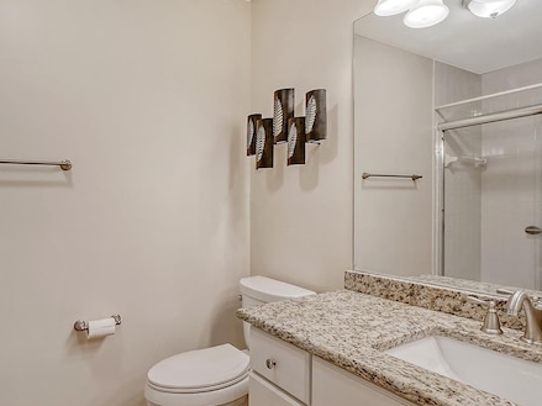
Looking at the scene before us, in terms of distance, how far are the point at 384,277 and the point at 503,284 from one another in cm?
40

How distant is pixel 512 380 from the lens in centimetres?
99

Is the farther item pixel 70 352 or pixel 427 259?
pixel 70 352

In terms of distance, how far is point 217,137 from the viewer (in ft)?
7.09

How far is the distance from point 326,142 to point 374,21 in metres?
0.53

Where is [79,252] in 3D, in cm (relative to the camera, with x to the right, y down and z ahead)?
(-91, 24, 172)

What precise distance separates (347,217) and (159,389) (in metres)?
1.05

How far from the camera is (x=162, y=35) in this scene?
1937 mm

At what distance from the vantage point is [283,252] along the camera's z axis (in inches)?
80.3

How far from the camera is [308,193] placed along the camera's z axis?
6.18 ft

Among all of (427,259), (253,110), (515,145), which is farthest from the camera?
(253,110)

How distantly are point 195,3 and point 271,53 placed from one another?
51 cm

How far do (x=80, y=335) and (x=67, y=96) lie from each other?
3.72 feet

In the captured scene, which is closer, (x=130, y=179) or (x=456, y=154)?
(x=456, y=154)

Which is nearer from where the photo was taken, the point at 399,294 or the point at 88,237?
the point at 399,294

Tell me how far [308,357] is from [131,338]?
120cm

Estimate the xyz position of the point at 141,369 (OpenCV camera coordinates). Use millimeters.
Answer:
(-674, 859, 1910)

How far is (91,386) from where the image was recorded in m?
1.76

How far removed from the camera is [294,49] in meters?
1.94

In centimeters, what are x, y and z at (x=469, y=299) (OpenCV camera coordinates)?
(58, 28, 119)

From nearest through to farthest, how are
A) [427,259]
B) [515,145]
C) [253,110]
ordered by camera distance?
[515,145] → [427,259] → [253,110]

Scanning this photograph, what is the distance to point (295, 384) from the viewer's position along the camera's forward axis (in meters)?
1.07

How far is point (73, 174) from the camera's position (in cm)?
169
